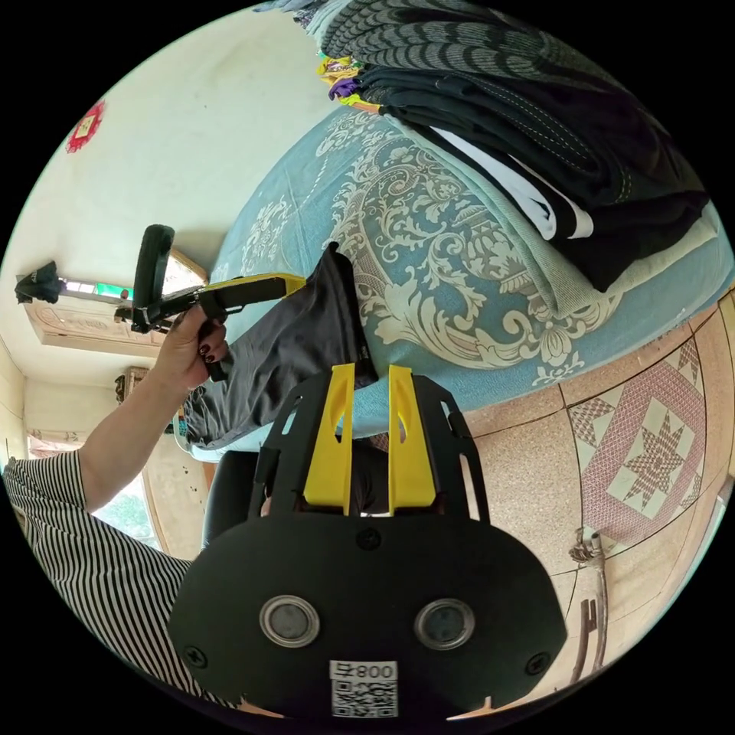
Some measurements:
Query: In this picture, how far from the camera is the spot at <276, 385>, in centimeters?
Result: around 38.9 centimeters
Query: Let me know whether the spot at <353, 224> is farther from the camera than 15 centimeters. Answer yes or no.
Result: yes
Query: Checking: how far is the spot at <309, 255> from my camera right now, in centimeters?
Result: around 40.1 centimeters
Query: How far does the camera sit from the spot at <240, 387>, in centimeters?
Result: around 52.1 centimeters
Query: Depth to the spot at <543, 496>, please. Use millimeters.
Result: around 608 millimeters
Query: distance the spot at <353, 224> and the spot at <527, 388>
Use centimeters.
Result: around 37.3 centimeters
